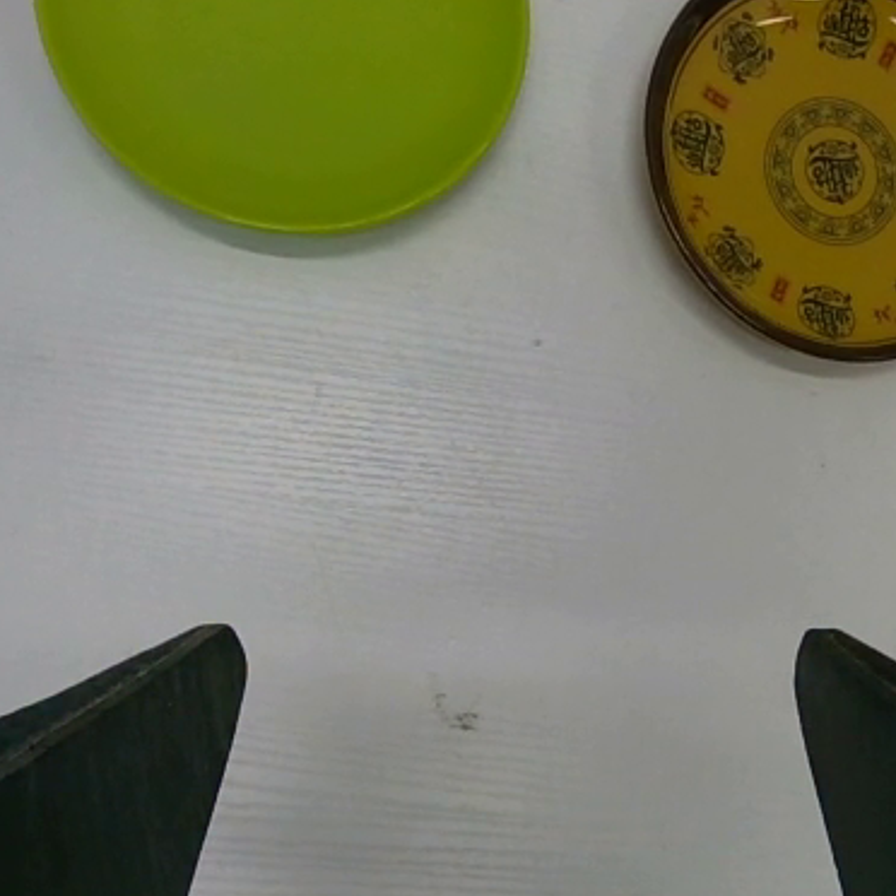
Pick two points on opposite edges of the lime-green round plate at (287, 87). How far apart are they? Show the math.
Real size ≈ 14.0 cm
Opposite edges: (63, 87), (519, 87)
Apparent size = 519 - 63 = 456 px
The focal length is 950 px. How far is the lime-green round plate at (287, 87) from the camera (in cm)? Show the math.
Depth = focal length * real size / apparent size = 950 * 14.0 / 456 = 29.2 cm
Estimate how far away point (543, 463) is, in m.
0.322
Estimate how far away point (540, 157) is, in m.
0.324
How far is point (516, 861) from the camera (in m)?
0.316
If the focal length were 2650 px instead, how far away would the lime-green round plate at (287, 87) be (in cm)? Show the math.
Depth = focal length * real size / apparent size = 2650 * 14.0 / 456 = 81.4 cm
